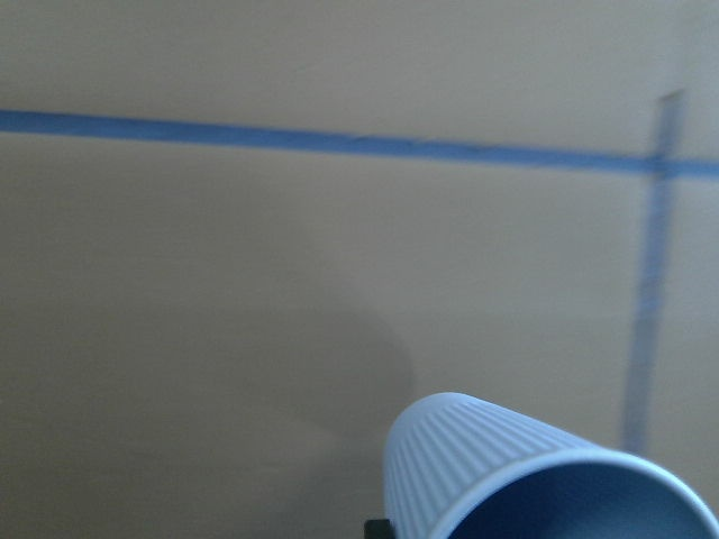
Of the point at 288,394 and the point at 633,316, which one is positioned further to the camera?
the point at 633,316

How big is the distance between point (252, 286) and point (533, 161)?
155 mm

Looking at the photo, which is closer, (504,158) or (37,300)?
(37,300)

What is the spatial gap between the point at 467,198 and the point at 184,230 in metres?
0.139

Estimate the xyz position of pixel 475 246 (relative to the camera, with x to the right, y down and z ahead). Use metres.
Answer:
(0.059, -0.013, 0.266)

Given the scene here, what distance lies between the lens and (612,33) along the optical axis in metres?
0.271

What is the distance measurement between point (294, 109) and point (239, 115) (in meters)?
0.026

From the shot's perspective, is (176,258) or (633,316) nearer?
(176,258)

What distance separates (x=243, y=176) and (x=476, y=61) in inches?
5.10

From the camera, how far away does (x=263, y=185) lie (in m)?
0.249

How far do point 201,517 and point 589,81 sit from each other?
0.959 ft

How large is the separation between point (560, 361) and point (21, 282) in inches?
10.42

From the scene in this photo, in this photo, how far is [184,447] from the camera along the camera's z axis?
0.816ft

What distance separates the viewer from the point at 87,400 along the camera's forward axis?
0.791 ft

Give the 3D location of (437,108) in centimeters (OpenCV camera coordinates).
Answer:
(3.8, -8.2, 26.0)

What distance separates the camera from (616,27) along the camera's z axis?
0.271 metres

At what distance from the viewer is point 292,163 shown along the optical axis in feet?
0.822

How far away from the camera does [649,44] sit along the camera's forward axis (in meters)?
0.274

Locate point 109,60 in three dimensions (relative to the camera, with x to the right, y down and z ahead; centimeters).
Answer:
(-11.3, -9.6, 23.6)

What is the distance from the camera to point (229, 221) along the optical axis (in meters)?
0.247

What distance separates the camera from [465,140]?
0.263 meters
